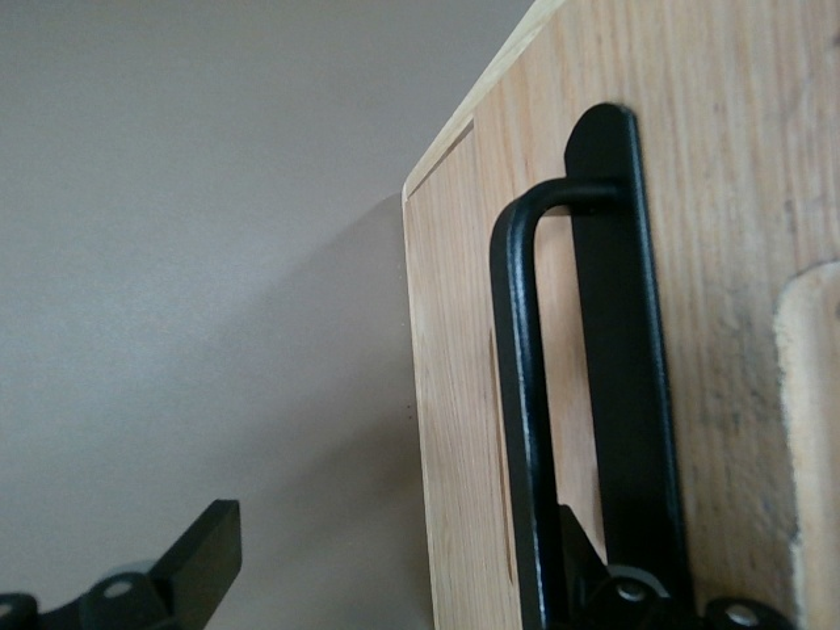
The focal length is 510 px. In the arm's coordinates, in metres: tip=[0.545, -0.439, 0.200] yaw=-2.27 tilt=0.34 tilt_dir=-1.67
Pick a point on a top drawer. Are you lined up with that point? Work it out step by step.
Top drawer: at (722, 197)
Where the gripper would land: (325, 407)
Error right in the image ≈ 0.053 m
Error up in the image ≈ 0.076 m
Image right, in the arm's axes = (cos(yaw), sin(yaw)) = (cos(-2.27), sin(-2.27)) = (-0.644, -0.765)
Image up, in the arm's axes = (-sin(yaw), cos(yaw)) = (0.765, -0.644)
Move = error right × image right + error up × image up = 0.053 × (-0.644, -0.765) + 0.076 × (0.765, -0.644) = (0.024, -0.089) m
Target = tip + move = (0.545, -0.439) + (0.024, -0.089) = (0.569, -0.528) m
Length of the move = √(0.024² + (-0.089)²) = 0.092 m
Lined up (within 0.02 m)? 0.092 ≥ 0.02, so no
